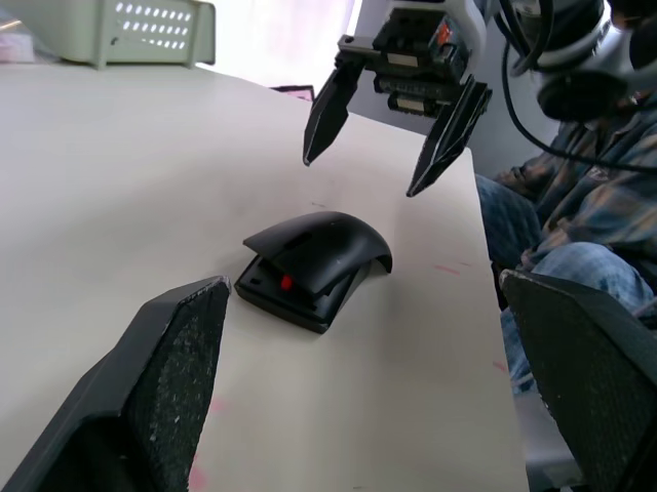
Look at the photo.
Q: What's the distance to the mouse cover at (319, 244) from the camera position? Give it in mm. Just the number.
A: 228
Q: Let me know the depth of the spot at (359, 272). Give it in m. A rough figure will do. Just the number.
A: 0.25
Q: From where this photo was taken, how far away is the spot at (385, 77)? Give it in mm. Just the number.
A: 259
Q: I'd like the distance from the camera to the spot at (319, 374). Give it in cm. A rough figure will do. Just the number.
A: 18
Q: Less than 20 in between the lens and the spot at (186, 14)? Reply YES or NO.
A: NO
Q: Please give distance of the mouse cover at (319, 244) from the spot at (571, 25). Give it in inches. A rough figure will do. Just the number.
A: 10
